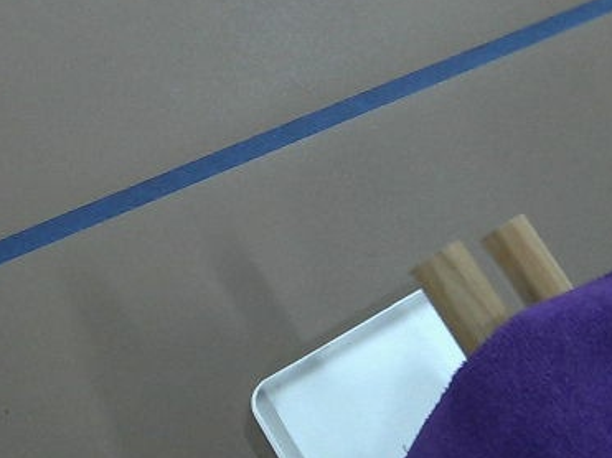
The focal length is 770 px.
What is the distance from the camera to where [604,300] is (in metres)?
0.163

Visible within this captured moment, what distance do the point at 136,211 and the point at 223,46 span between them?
0.093 metres

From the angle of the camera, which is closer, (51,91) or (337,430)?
(337,430)

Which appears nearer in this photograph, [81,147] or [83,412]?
[83,412]

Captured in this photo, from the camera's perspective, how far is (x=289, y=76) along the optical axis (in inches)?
14.50

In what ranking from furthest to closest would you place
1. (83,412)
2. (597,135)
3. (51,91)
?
(597,135)
(51,91)
(83,412)

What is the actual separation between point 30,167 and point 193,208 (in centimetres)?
7.2

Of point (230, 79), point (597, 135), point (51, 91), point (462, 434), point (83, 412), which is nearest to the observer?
point (462, 434)

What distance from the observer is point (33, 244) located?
0.312 metres

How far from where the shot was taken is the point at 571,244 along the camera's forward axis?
1.218ft

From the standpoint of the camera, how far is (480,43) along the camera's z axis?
1.309 ft

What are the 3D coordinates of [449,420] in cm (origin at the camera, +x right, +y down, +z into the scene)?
(3.2, 4.3, 17.2)

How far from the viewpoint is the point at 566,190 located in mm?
381

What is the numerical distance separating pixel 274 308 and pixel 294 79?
0.112m

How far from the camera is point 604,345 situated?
0.160 metres

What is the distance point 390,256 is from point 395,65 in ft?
0.320

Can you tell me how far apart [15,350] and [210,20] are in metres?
0.178

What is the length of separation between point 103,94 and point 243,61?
0.221 ft

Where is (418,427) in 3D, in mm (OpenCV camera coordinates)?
(47, 83, 323)

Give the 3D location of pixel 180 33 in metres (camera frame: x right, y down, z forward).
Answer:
(-0.059, -0.091, 0.363)

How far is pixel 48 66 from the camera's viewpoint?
34.2cm

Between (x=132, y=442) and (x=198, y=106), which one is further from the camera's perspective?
(x=198, y=106)

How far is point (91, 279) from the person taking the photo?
31.2cm
